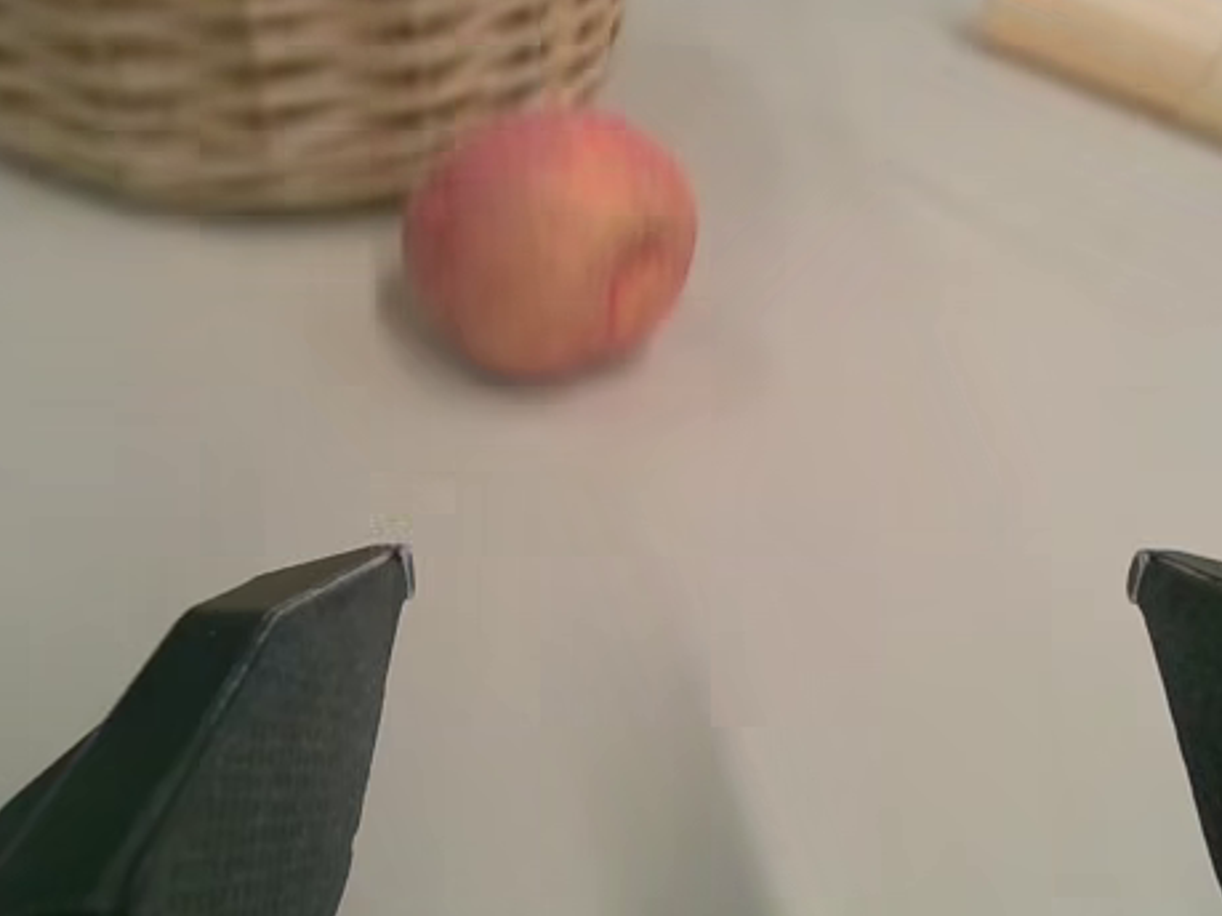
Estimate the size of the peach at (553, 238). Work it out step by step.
Physical size: about 6.0 cm
Opposite edges: (461, 352), (641, 131)
Size in the image = sqrt((641 - 461)^2 + (352 - 131)^2) = 285 px
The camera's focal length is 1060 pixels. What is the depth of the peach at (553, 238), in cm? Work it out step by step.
Distance from the camera = focal length * physical size / size in the image = 1060 * 6.0 / 285 = 22.3 cm
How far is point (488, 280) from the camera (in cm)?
21.4
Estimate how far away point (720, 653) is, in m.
0.186
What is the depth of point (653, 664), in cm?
18.2
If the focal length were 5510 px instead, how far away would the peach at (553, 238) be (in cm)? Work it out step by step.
Distance from the camera = focal length * physical size / size in the image = 5510 * 6.0 / 285 = 116.0 cm
